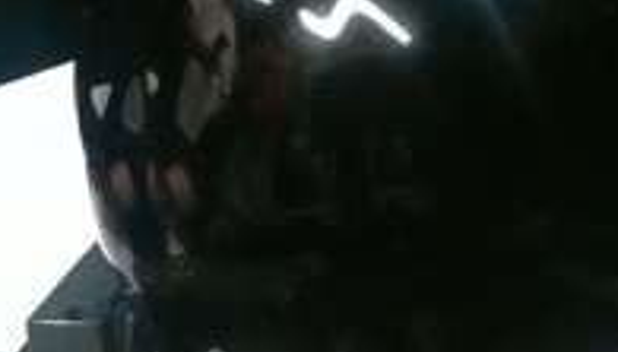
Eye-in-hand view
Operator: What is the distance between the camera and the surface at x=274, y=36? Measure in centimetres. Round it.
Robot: 5 centimetres
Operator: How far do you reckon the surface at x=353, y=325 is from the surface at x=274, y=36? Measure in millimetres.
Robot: 24 millimetres
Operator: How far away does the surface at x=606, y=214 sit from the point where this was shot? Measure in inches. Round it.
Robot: 2 inches
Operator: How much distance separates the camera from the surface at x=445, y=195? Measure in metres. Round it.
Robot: 0.05 metres
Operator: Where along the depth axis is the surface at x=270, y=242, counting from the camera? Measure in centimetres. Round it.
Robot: 6 centimetres
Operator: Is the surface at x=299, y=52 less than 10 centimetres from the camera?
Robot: Yes
